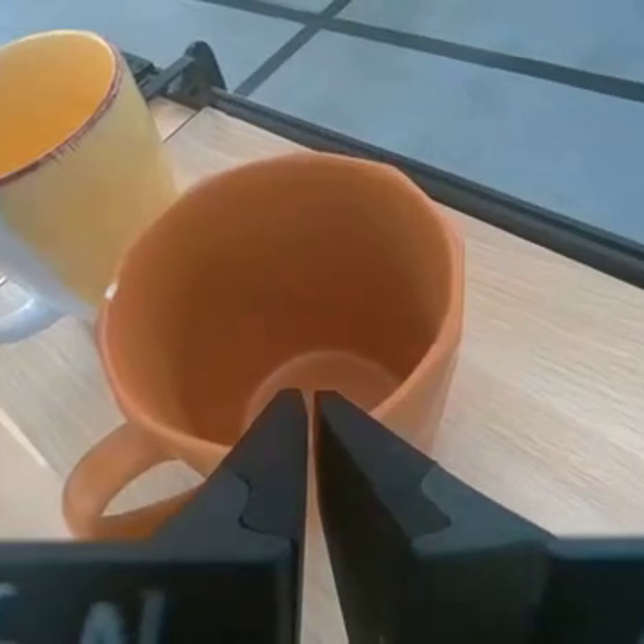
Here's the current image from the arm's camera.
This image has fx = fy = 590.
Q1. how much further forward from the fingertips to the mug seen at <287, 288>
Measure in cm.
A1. Around 10.3 centimetres.

